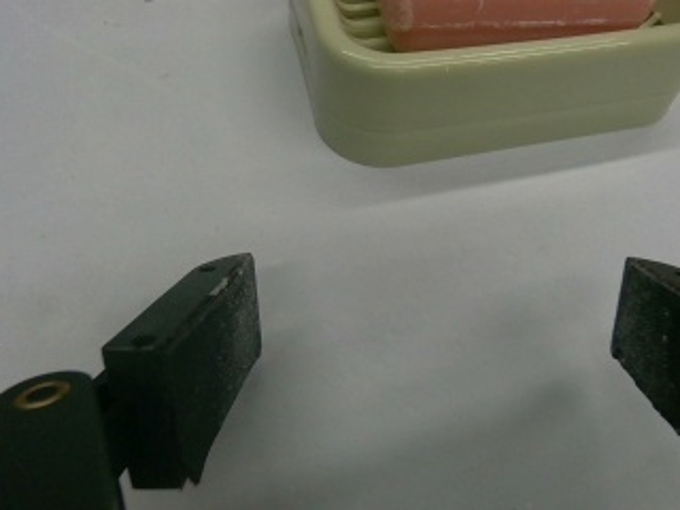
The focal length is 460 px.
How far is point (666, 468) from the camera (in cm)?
10.2
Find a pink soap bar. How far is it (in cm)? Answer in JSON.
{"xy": [426, 24], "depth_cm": 11.9}
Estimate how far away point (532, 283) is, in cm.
12.2
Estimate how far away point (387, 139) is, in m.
0.127
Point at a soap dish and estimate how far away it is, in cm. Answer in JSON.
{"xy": [417, 107], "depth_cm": 12.0}
